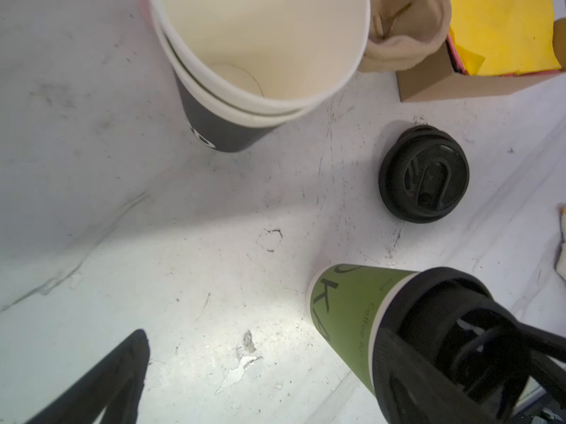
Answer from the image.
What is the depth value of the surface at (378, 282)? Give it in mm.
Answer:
The depth of the surface at (378, 282) is 155 mm.
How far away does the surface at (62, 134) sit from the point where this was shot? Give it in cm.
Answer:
Looking through the camera, the surface at (62, 134) is about 16.0 cm away.
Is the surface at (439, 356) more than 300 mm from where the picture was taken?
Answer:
nope
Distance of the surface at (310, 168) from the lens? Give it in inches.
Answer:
The range from the camera to the surface at (310, 168) is 9.2 in.
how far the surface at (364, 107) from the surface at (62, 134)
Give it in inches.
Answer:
A straight line from the surface at (364, 107) to the surface at (62, 134) would be 10.6 in long.
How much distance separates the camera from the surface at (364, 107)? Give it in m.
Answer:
From the viewpoint of this photo, the surface at (364, 107) is 0.260 m away.
